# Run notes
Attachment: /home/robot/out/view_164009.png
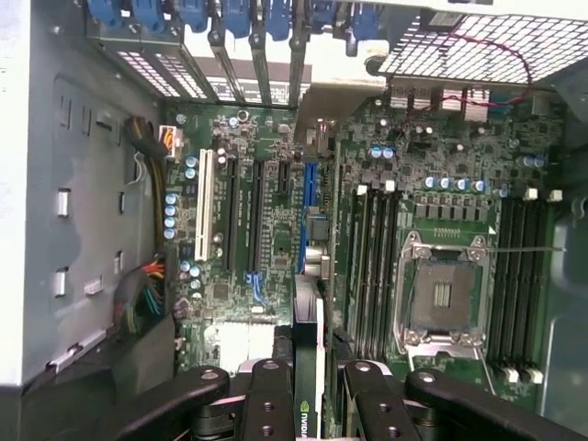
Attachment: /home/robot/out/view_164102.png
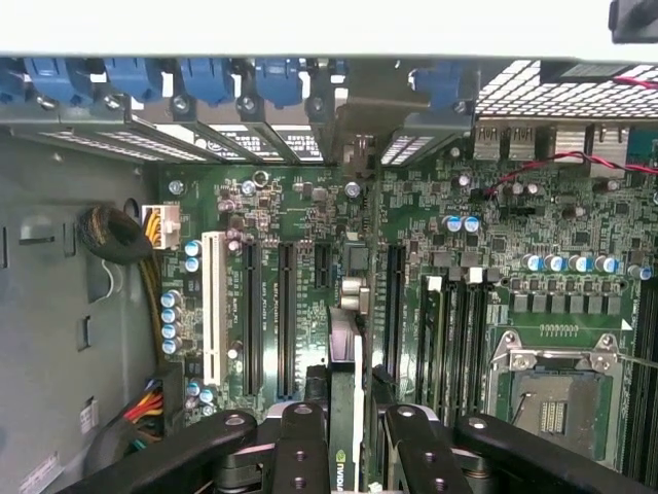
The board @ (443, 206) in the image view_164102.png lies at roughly 22.7 cm from the camera.
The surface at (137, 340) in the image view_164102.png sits 22.5 cm from the camera.
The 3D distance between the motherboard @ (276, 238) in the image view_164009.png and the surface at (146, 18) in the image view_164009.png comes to 17.5 cm.
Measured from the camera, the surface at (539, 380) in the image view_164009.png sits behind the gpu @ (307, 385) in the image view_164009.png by 16.4 cm.
